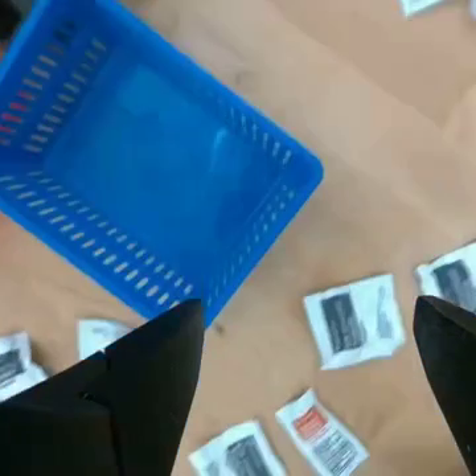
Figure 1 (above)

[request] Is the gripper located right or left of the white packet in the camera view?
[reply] left
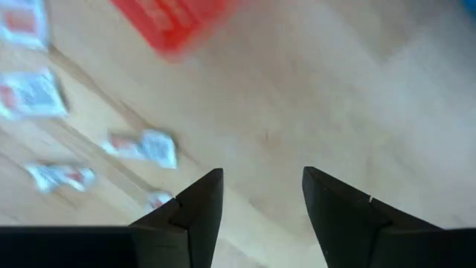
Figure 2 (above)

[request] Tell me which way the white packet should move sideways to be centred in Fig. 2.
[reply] right
